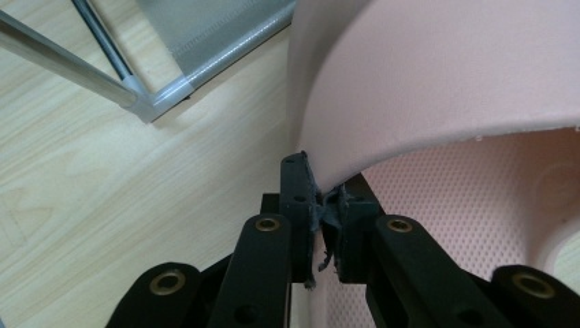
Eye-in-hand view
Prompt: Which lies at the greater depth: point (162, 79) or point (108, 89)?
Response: point (162, 79)

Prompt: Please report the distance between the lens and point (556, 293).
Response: roughly 57mm

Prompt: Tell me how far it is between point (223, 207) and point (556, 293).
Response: roughly 152mm

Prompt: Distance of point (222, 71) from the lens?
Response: roughly 186mm

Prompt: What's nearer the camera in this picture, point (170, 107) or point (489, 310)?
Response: point (489, 310)

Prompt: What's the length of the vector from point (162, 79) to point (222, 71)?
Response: roughly 39mm

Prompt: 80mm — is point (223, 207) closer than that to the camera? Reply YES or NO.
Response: NO

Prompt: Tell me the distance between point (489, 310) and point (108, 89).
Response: roughly 158mm

